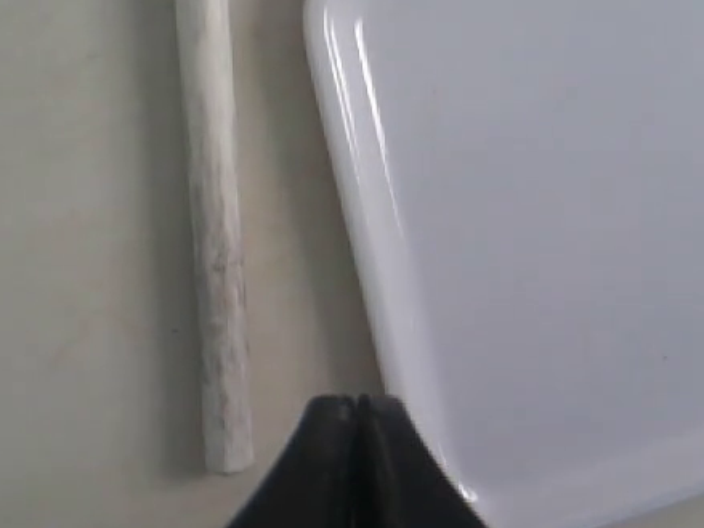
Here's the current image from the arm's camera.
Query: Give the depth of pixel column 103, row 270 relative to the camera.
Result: Looks like 8.7 in.
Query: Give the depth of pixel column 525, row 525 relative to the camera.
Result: Looks like 10.1 in.
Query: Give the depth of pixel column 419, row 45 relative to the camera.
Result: Looks like 9.0 in.
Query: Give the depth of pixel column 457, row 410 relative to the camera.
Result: Looks like 9.7 in.
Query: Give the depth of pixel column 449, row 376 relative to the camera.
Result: Looks like 9.7 in.
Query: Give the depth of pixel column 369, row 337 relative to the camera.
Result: Looks like 9.4 in.
